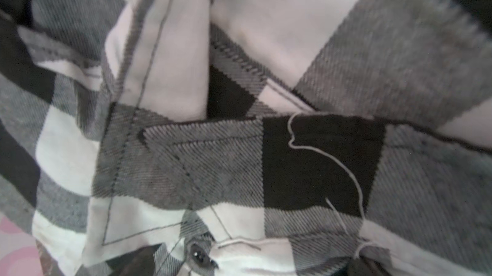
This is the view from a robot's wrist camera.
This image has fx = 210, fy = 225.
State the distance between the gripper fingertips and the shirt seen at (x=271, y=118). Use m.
0.063 m

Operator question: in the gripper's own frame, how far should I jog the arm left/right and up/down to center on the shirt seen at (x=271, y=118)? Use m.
0.007 m right and 0.062 m up

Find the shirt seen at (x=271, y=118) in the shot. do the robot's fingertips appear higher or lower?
lower

